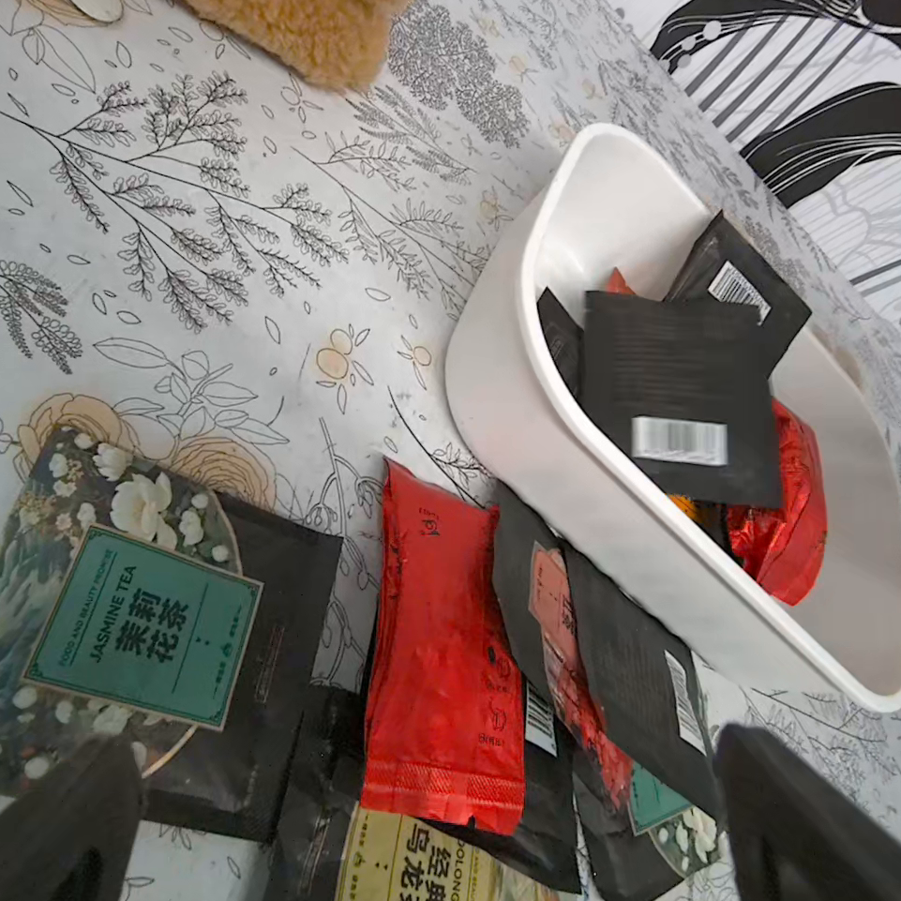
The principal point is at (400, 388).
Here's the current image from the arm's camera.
### Give the vector from the gripper fingertips to the shiny red sachet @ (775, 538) in centimeters, in the camera frame with x right, y down, z forward.
(14.2, 0.1, 15.4)

### Where does the barcode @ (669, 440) lie, in centimeters, relative to the point between the gripper's closed fingertips? Use camera axes x right, y down, z forward.
(9.9, -3.6, 15.0)

